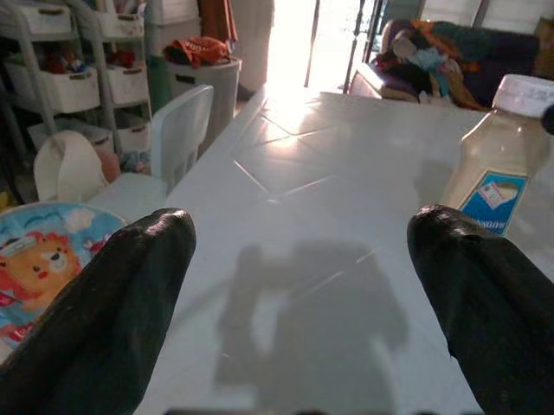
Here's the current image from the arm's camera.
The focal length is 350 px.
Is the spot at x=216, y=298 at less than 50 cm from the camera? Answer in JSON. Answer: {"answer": true}
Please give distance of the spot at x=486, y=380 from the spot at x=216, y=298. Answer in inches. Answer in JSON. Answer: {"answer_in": 7.0}
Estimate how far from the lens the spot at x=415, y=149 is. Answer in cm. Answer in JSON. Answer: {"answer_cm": 50.0}
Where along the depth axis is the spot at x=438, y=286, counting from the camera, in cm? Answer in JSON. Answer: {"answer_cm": 8.6}
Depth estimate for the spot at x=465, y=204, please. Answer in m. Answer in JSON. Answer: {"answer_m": 0.262}
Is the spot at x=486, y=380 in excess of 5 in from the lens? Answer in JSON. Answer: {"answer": false}
